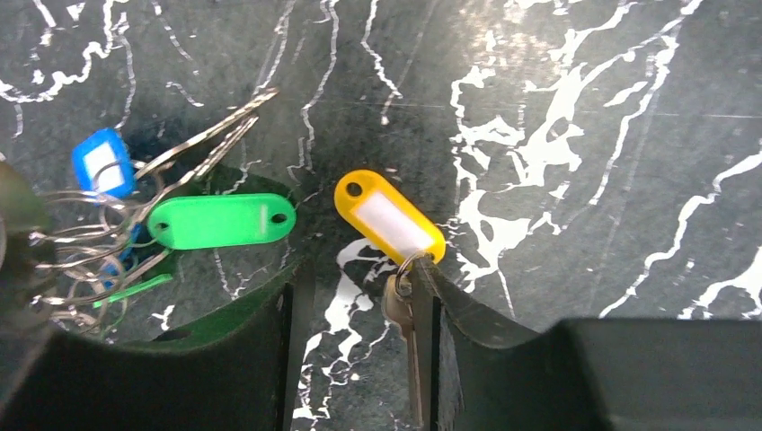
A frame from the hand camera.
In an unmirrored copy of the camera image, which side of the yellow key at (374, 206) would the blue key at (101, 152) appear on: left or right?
left
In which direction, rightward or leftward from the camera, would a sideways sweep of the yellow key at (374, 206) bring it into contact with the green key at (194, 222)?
leftward
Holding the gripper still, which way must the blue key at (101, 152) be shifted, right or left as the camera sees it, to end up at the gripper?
right
